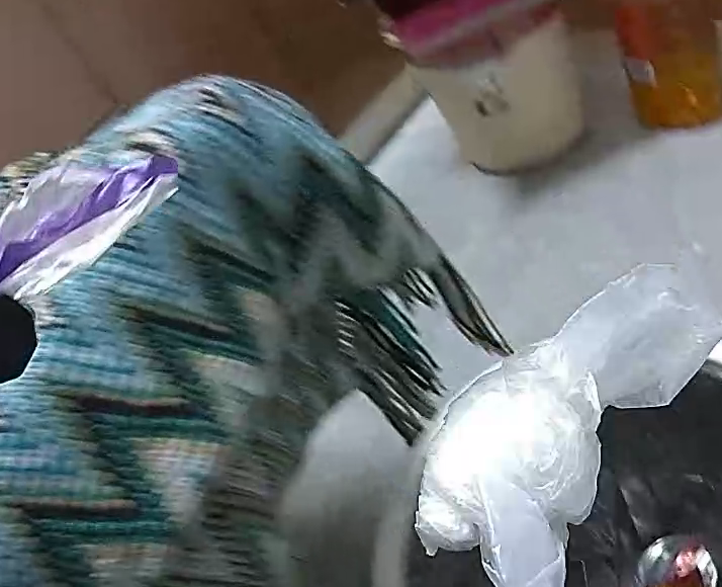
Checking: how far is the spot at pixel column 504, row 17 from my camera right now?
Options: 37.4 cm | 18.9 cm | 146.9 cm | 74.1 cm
74.1 cm
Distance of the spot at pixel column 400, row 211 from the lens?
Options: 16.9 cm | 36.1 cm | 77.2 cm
36.1 cm
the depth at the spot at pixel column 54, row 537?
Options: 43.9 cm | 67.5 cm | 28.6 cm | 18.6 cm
18.6 cm
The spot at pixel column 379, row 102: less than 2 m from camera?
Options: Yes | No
Yes
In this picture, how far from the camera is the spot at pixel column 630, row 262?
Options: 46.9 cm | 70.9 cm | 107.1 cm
70.9 cm
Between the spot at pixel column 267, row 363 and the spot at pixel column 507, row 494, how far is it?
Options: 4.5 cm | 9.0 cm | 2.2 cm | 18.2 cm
18.2 cm
